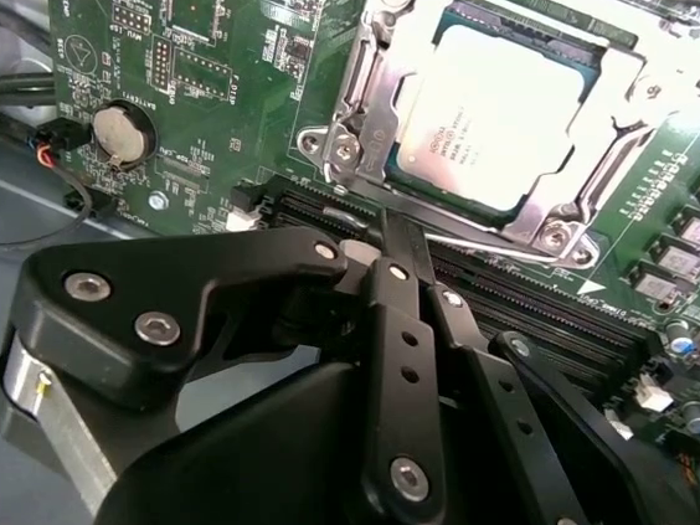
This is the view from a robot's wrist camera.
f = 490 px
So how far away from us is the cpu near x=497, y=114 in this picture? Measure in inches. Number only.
5.3

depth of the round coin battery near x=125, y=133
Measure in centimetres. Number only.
17.3

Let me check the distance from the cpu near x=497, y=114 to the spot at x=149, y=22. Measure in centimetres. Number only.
11.2

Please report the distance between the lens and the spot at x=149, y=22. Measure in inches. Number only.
6.1

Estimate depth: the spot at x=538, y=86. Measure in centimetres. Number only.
12.7

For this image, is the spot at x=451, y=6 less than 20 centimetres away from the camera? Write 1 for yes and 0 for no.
1

